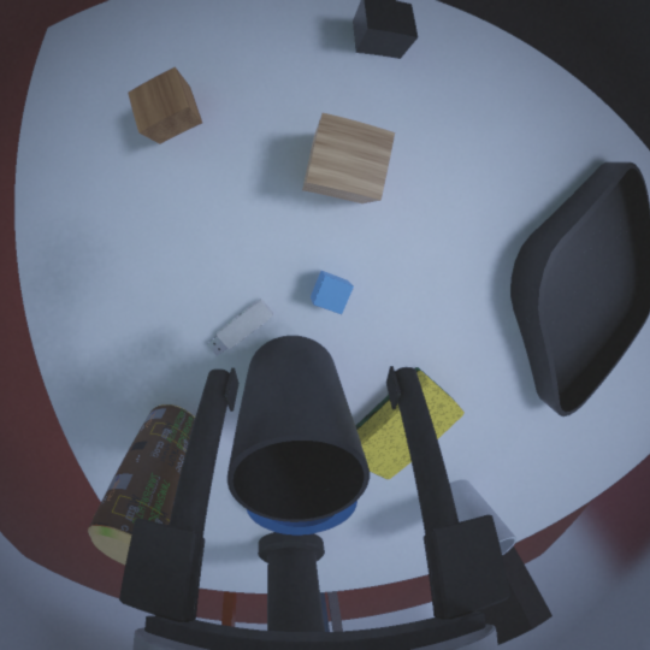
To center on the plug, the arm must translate left.
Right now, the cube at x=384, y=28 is 8.5 in from the gripper tips.
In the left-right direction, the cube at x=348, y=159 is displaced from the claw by 0.8 in to the right.
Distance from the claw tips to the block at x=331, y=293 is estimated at 2.6 in.
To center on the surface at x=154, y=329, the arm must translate left.
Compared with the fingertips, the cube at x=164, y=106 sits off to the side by 3.4 in to the left.
